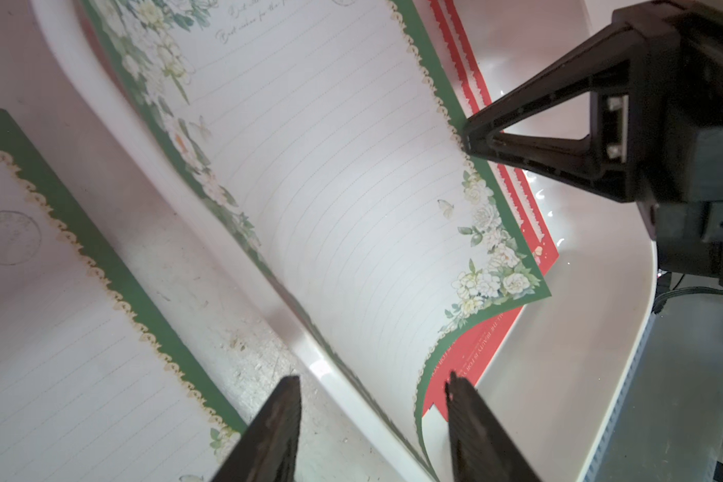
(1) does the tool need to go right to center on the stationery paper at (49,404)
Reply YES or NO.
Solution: NO
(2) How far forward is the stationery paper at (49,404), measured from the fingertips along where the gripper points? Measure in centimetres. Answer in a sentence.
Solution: Moving straight along its axis, the tool tip reaches the level of the stationery paper at (49,404) after 2.6cm.
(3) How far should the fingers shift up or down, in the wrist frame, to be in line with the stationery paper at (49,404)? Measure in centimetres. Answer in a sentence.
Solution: The up/down move of the end effector in its own frame that lines it up with the stationery paper at (49,404) is 4.1cm down.
